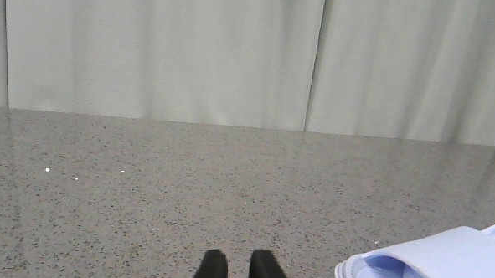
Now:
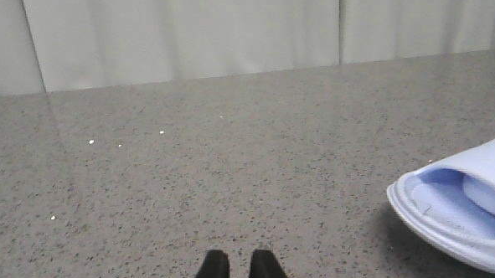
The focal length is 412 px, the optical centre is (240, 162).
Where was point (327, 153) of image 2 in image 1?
[282, 219]
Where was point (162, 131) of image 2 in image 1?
[122, 170]
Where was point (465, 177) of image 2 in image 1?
[407, 267]
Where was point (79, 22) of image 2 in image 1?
[58, 46]
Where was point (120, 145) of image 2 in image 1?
[77, 178]
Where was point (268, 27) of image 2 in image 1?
[243, 85]
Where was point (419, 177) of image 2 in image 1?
[365, 260]
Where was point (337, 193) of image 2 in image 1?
[287, 262]
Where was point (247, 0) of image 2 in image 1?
[227, 57]
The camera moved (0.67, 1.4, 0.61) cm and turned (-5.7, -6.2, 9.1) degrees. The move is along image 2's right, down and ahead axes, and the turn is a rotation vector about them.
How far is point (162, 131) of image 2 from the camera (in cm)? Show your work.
Match in image 1: (122, 170)
Lens distortion: small
With the camera's turn undone = (122, 170) rotated by (5.7, 6.2, -9.1) degrees = (168, 144)
Disparity in y = 144 - 131 = 13 px
Pixels from centre = 144 - 162 = -18 px
Depth = (focal length × move down - pixels from centre × move ahead) / disparity = (412 × 1.4 - (-18) × 0.61) / 13 = (576.8 - (-10.98)) / 13 = 587.78 / 13 = 45.2 cm
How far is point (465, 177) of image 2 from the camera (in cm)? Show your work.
Match in image 1: (407, 267)
Lens distortion: small
With the camera's turn undone = (407, 267) rotated by (5.7, 6.2, -9.1) degrees = (470, 197)
Disparity in y = 197 - 177 = 20 px
Pixels from centre = 197 - 162 = 35 px
Depth = (focal length × move down - pixels from centre × move ahead) / disparity = (412 × 1.4 - 35 × 0.61) / 20 = (576.8 - 21.35) / 20 = 555.45 / 20 = 27.8 cm
